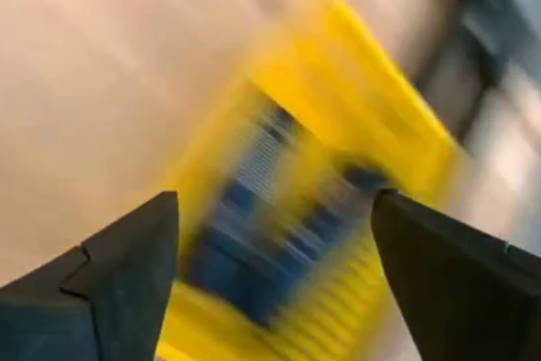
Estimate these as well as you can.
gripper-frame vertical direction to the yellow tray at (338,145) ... down
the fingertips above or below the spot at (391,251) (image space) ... above
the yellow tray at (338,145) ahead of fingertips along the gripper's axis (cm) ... 10.0
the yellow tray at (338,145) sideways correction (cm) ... right: 4.0
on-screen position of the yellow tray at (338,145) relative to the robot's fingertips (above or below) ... above
